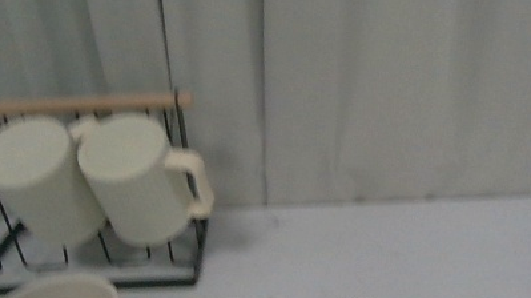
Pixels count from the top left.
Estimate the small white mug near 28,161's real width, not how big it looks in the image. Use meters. Looks like 0.068m.
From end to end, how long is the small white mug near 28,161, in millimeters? That's around 118mm.
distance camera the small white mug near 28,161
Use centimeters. I'd estimate 43.0cm.
